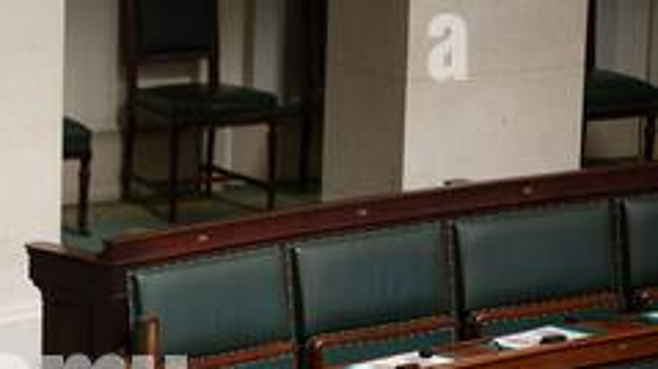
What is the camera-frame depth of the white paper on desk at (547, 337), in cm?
805.5
